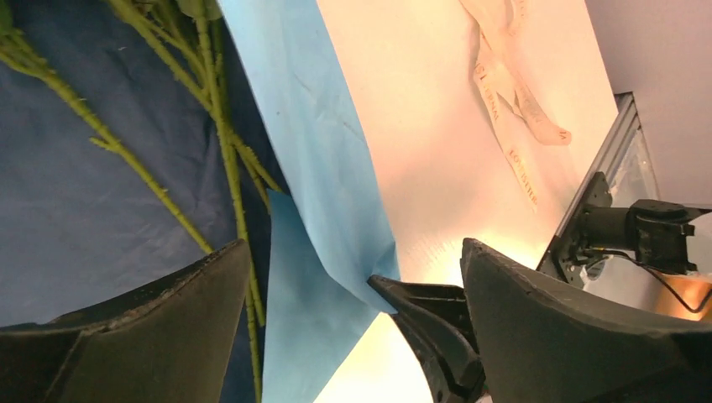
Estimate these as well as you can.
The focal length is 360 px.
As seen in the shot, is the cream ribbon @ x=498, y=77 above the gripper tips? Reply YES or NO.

YES.

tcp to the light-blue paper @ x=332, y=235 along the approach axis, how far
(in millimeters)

77mm.

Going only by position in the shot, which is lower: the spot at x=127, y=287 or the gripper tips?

The spot at x=127, y=287.

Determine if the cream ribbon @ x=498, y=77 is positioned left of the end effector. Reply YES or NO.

NO.

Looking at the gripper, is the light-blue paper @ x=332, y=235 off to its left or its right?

Left.

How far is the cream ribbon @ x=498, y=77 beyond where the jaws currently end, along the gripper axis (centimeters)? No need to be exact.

31cm.

